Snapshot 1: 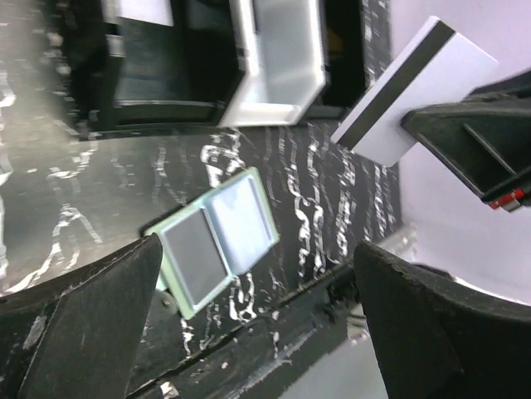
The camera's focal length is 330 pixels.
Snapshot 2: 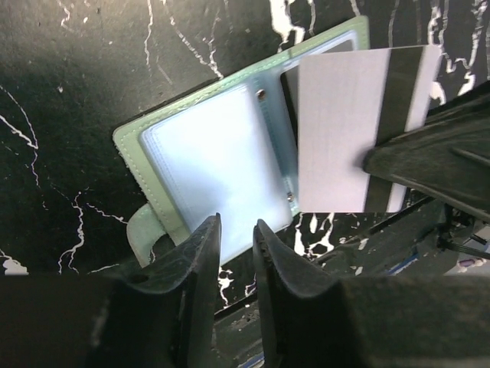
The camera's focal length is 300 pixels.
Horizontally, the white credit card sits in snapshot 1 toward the right.
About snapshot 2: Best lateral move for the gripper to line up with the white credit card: right.
